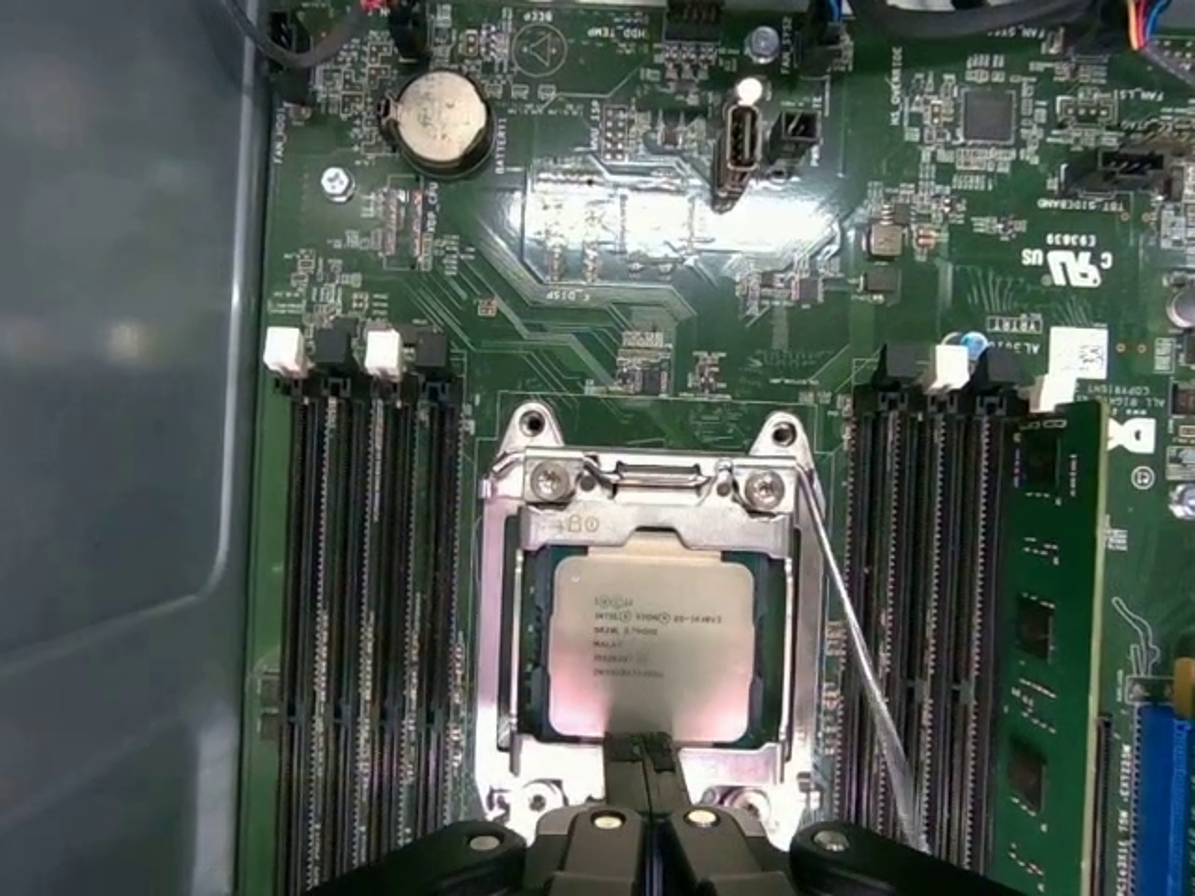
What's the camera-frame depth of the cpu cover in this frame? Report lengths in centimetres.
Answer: 16.3 cm.
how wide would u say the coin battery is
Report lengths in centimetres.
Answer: 2.3 cm.
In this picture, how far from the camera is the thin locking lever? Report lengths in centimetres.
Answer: 16.2 cm.
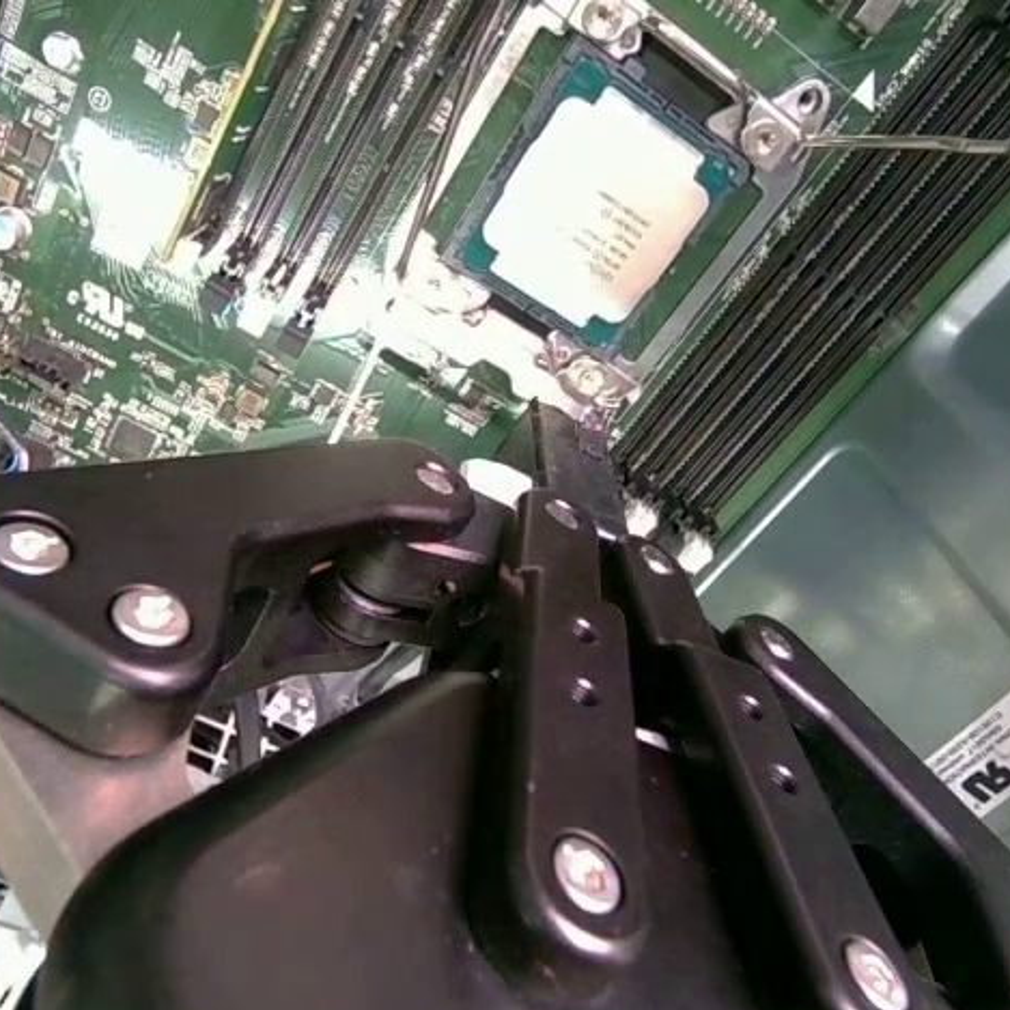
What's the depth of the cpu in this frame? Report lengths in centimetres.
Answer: 19.9 cm.
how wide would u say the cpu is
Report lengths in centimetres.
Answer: 4.4 cm.
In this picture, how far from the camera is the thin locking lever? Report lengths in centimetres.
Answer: 19.5 cm.
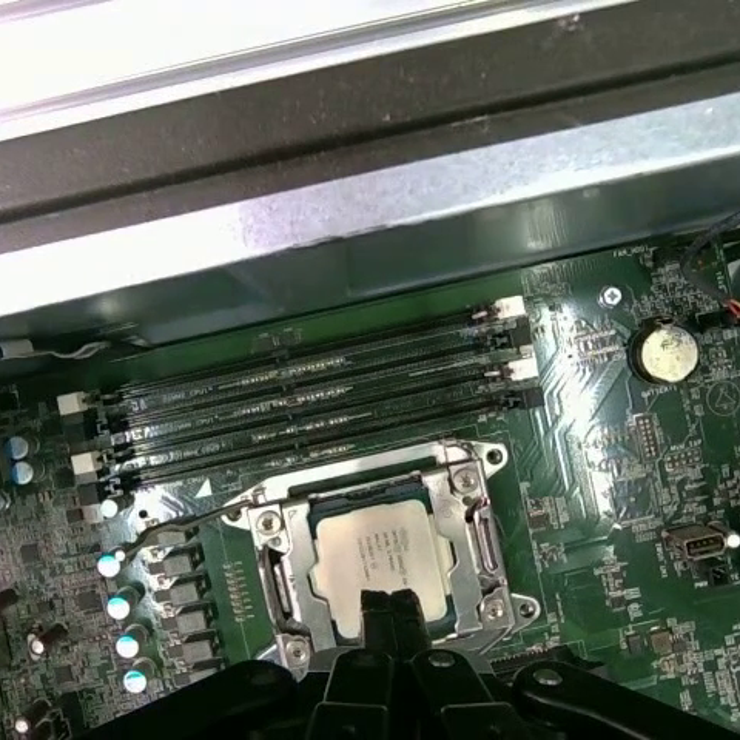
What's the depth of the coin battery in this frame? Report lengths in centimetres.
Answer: 20.9 cm.
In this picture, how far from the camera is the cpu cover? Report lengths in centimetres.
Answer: 21.2 cm.
